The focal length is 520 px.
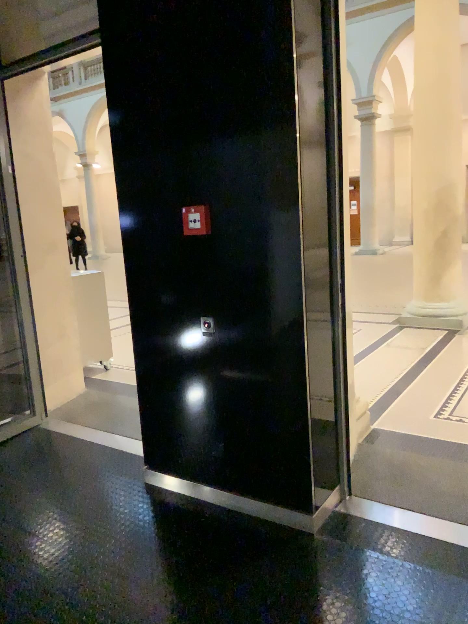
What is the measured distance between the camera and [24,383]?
393 cm

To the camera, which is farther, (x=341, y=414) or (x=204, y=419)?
(x=341, y=414)

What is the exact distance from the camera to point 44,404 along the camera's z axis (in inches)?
163

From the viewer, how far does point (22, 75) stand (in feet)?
12.0

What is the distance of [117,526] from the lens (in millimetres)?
2584

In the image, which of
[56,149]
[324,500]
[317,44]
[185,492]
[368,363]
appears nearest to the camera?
[317,44]

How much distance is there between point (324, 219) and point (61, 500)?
2.07 m

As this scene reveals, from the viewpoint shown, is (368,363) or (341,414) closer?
(341,414)

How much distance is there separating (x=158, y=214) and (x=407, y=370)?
9.62 ft

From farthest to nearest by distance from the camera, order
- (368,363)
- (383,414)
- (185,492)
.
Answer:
(368,363), (383,414), (185,492)

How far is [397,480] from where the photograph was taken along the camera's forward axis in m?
2.80

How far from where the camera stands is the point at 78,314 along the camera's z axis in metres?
4.94

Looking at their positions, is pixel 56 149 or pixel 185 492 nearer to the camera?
pixel 185 492

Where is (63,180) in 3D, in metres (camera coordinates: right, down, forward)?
(-1.44, -1.06, 4.41)

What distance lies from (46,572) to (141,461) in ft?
3.00

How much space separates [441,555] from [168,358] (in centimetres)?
154

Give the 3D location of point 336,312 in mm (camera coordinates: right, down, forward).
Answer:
(549, 36, 2764)

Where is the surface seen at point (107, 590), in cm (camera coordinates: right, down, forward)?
(-53, 119, 218)

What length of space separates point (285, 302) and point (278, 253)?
0.71 ft

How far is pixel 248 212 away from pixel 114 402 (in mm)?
2588

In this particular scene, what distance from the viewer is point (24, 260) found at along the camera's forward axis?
3.85 metres

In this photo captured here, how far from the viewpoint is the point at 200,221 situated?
8.00 ft

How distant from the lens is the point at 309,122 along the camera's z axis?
226cm
